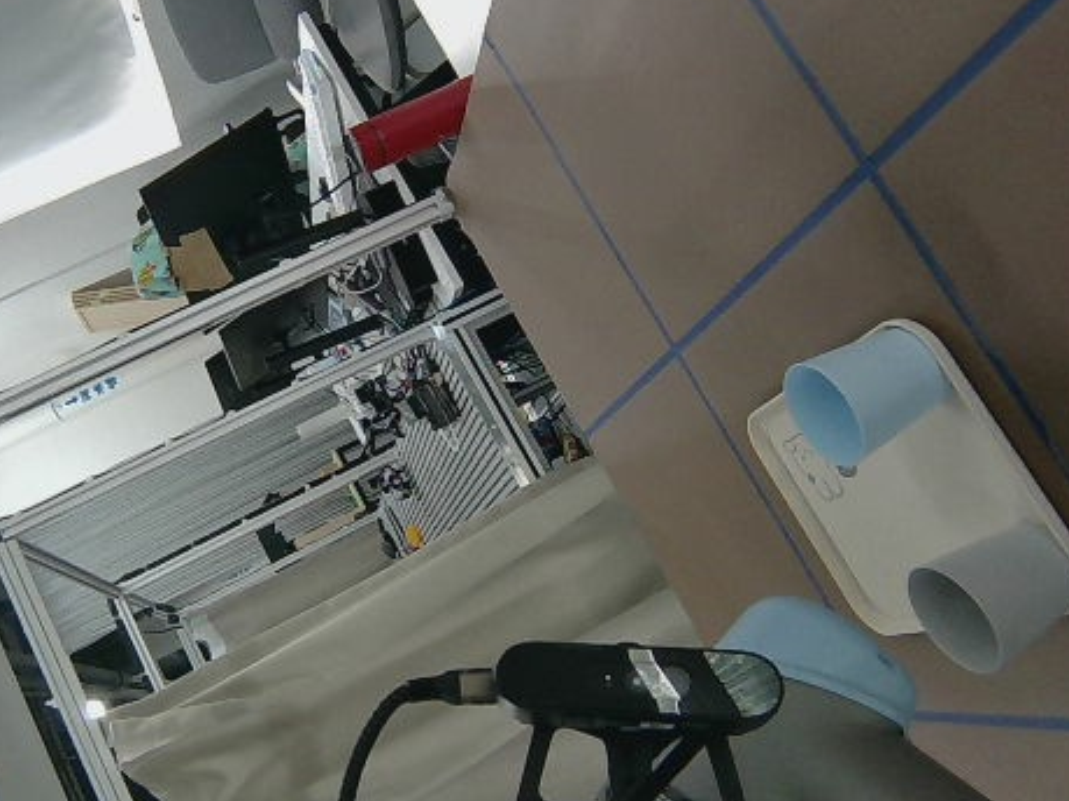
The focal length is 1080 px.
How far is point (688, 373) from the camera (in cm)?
108.4
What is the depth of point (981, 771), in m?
0.906
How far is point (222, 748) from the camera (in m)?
1.909
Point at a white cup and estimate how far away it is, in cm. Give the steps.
Pixel: (990, 594)
Endpoints: (971, 543), (1024, 649)
Apparent span = √((1024 - 971)² + (649 - 543)²) = 119 px
Physical span ≈ 7.0 cm
Distance from the camera = focal length · physical span / apparent span = 1080 · 7.0 / 119 = 63.5 cm
